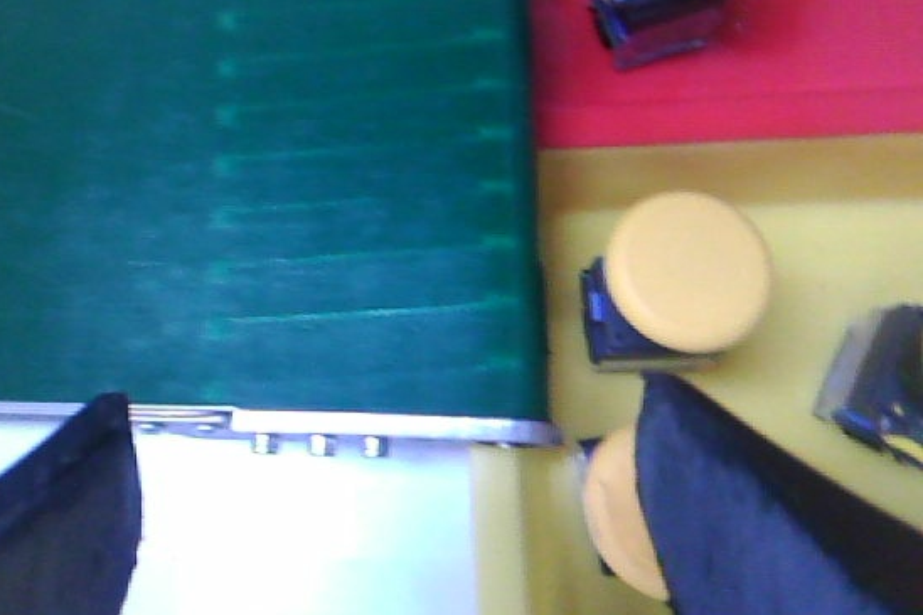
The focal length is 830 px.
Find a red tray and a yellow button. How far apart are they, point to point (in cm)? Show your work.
Red tray: pixel (816, 56), depth ≈ 28.8 cm
Yellow button: pixel (689, 273), depth ≈ 19.5 cm
Difference across the image ≈ 10.4 cm
Depth difference = 28.8 − 19.5 = 9.3 cm
Straight-line distance = √(difference across the image² + depth difference²) = √(10.4² + 9.3²) = 14.0 cm
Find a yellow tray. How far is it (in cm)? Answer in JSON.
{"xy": [834, 206], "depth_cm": 27.2}
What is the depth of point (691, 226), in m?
0.198
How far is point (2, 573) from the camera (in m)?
0.077
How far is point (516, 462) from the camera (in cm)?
23.5
